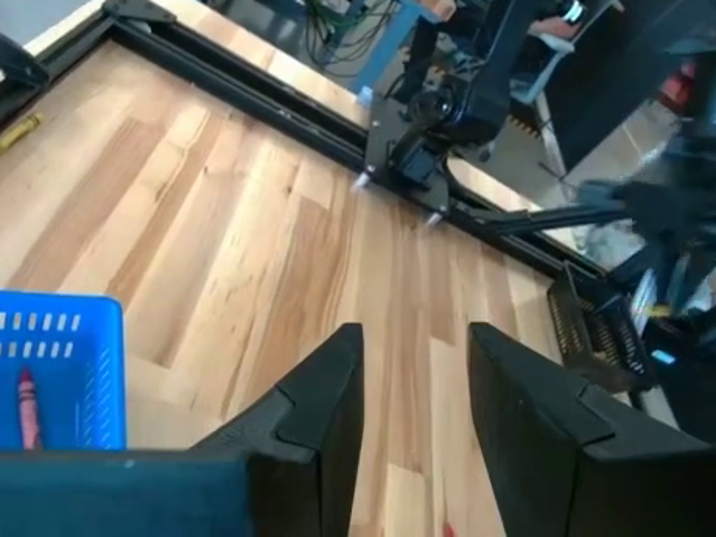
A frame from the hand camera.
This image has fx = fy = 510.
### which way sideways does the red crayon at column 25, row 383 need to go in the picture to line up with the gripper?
right

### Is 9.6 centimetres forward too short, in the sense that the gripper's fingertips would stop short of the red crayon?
yes

